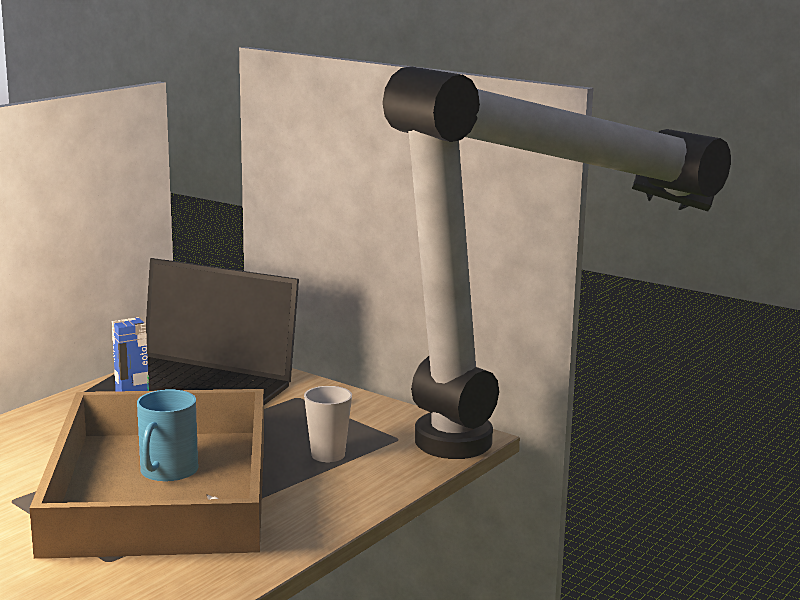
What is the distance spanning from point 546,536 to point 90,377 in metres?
0.901

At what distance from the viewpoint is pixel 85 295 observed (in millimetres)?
2351

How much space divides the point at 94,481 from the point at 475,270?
0.754m

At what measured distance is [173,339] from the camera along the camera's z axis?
2.356m

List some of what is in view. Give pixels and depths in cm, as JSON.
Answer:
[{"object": "mug", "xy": [167, 435], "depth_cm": 188.9}, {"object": "box", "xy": [130, 355], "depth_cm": 206.3}]

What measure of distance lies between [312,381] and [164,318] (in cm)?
30.4

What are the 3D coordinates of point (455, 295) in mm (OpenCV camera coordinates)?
(84, -7, 1931)

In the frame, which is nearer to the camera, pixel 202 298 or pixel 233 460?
pixel 233 460

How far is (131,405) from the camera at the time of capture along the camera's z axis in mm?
2051

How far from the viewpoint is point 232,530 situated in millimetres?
1707

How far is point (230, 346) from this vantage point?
2313 mm

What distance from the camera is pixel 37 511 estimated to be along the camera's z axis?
167.4 cm

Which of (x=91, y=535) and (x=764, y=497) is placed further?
(x=764, y=497)

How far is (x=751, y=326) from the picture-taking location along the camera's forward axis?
15.686ft

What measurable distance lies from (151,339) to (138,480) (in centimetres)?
50.7

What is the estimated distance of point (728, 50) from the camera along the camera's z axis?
15.964ft

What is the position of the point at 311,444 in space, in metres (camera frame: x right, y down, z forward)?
(-0.139, 0.227, 1.995)

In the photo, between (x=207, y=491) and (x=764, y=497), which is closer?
(x=207, y=491)
